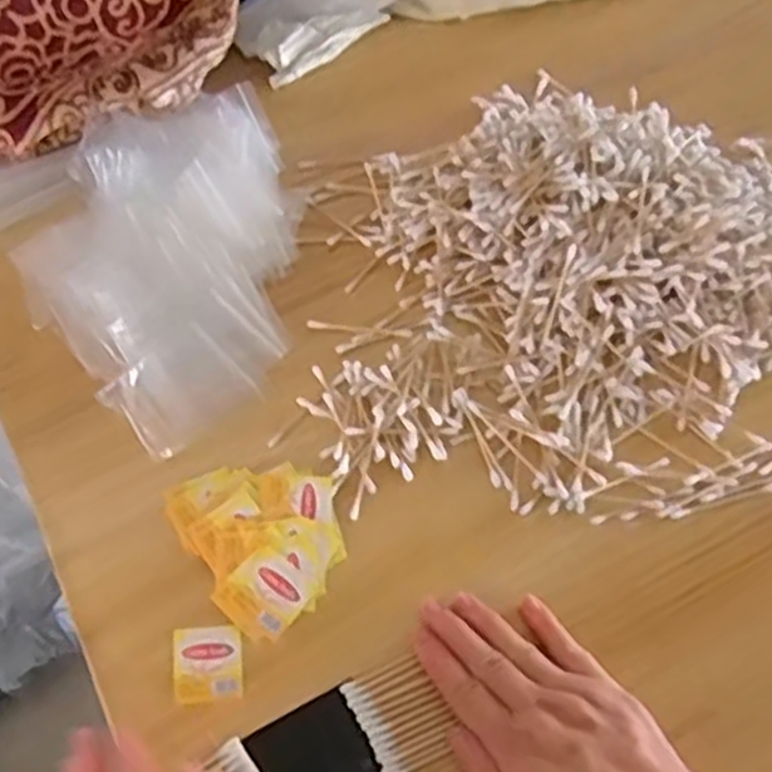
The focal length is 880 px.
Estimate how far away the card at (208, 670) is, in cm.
50.8
